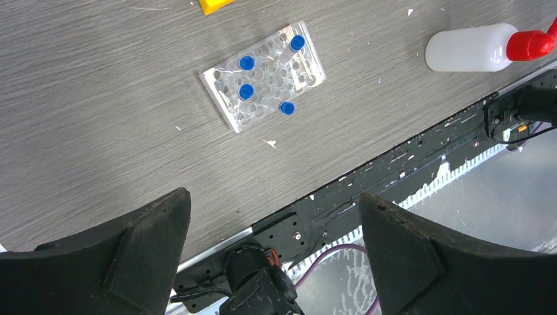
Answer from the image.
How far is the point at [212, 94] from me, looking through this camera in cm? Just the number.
32

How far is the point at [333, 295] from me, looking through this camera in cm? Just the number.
51

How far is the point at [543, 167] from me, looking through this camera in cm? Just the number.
66

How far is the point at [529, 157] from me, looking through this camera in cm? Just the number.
63

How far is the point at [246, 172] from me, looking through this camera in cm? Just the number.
39

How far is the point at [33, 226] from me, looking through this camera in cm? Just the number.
31

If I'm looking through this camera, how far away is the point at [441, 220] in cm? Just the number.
57

